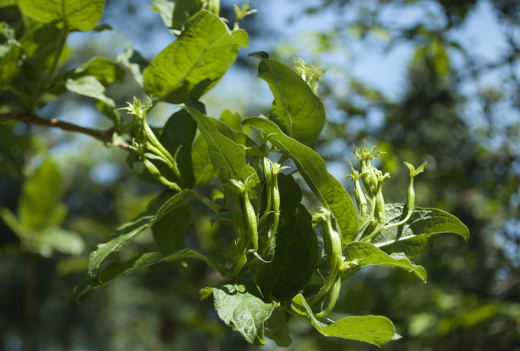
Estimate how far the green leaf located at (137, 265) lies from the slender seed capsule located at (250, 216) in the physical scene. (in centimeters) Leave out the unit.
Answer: 5.0
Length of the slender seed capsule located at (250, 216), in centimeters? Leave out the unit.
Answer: 2.6
